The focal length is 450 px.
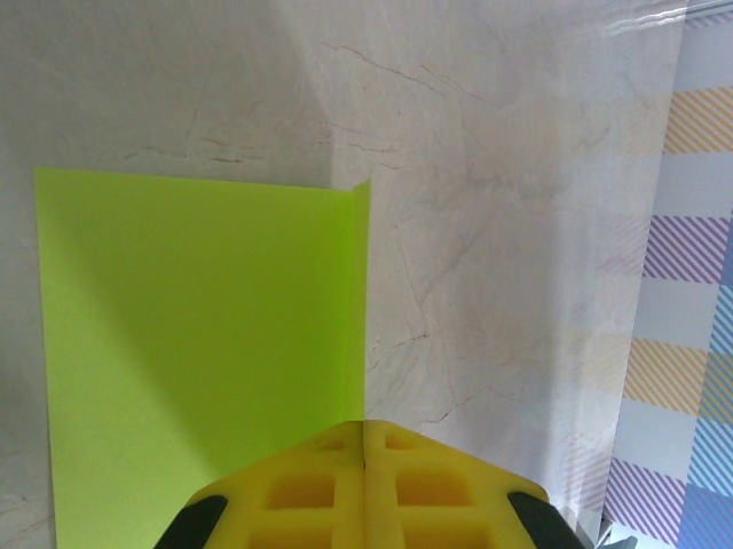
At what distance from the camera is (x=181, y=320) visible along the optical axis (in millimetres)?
120

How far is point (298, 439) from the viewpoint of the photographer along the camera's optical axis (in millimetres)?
154

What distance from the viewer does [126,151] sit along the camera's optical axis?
0.107 metres

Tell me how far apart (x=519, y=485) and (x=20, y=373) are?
0.338ft

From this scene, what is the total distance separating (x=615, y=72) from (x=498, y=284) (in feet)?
0.840

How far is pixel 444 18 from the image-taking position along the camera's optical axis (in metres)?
0.193

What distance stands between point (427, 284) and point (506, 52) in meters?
0.134

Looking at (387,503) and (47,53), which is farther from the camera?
(47,53)

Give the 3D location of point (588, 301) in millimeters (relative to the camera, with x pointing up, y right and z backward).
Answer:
(-23, 207, -407)

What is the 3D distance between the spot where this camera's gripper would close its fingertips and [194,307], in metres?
0.061

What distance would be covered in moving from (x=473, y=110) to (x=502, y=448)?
22.0 cm

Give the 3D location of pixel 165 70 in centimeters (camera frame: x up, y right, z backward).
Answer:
(5.1, -4.8, -11.1)

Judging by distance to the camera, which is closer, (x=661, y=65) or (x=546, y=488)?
(x=546, y=488)

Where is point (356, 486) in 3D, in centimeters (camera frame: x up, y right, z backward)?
(-3.1, 0.0, -6.6)

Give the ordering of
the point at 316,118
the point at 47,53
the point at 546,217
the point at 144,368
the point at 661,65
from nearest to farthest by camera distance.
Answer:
the point at 47,53 < the point at 144,368 < the point at 316,118 < the point at 546,217 < the point at 661,65

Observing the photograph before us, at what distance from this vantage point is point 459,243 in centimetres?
22.7

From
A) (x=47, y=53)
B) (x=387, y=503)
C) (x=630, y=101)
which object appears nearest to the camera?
(x=387, y=503)

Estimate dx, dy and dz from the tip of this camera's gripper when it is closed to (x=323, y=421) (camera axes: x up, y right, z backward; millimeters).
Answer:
(-17, -14, -68)

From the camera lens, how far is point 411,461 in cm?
7.3

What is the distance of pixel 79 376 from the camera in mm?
105

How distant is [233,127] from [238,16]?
0.030m

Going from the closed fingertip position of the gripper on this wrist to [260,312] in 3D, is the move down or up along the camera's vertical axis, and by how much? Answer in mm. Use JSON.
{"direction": "up", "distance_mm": 24}

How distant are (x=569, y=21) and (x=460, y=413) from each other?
26.3 cm

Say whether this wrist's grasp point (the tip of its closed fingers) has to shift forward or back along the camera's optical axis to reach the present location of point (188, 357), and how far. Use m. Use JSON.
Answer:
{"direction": "forward", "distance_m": 0.030}

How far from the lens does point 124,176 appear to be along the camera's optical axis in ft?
0.350

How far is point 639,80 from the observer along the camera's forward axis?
0.446m

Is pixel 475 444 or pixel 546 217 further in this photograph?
pixel 546 217
